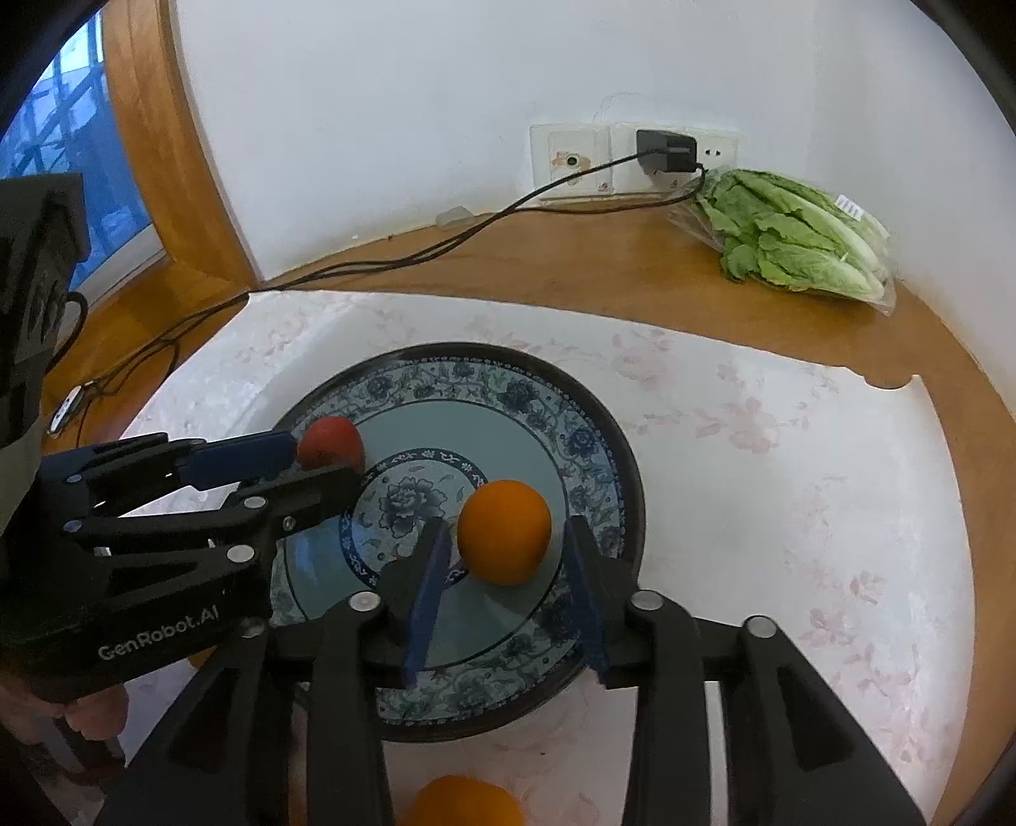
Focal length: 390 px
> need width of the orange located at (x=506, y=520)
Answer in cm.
2.9 cm
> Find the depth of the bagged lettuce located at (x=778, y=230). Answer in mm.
233 mm
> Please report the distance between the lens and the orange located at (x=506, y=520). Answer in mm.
116 mm
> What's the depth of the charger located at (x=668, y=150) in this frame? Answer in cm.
28.4 cm
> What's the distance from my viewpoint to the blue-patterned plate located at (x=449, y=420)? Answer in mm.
183 mm
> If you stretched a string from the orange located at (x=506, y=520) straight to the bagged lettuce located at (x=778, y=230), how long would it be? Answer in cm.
31.3 cm
